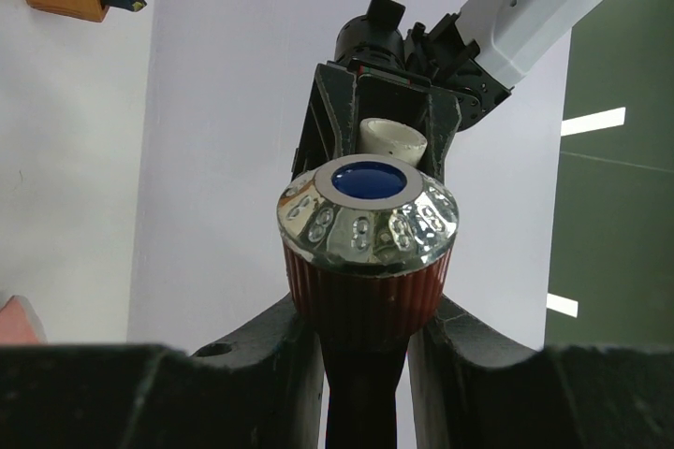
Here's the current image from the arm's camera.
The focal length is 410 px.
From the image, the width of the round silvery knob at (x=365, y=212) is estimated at three centimetres.
